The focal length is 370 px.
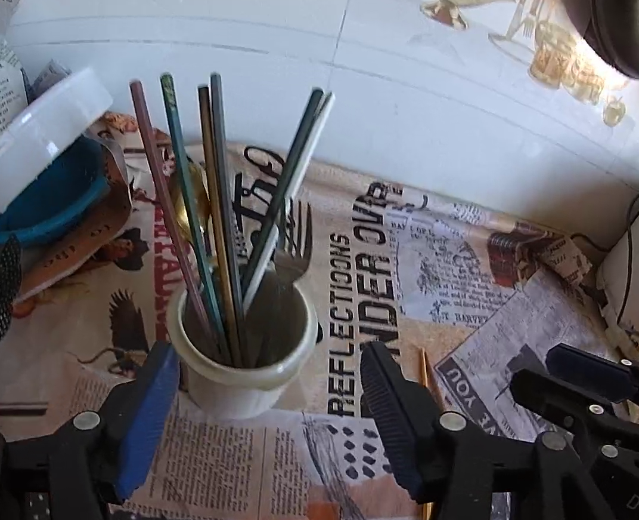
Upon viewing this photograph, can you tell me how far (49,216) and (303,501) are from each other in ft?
1.071

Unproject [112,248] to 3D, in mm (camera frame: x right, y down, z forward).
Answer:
(-206, -11, 326)

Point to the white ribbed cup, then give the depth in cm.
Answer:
[249, 349], 24.7 cm

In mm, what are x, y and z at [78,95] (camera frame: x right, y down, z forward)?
(-188, -133, 224)

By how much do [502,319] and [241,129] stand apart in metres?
0.374

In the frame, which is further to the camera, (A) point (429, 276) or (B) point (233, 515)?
(A) point (429, 276)

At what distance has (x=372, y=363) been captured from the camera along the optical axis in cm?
11.0

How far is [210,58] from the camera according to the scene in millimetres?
324

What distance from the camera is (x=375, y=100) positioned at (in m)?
0.366

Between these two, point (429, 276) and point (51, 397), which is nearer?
point (51, 397)

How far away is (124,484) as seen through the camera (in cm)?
6.1

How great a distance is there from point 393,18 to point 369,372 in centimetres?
33.3

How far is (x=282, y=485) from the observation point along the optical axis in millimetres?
230

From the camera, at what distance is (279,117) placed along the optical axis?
0.381 meters

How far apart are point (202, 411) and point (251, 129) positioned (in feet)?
0.973

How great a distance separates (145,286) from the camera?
310 mm

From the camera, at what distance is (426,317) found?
37.1 cm

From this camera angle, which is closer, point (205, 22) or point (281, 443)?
point (281, 443)
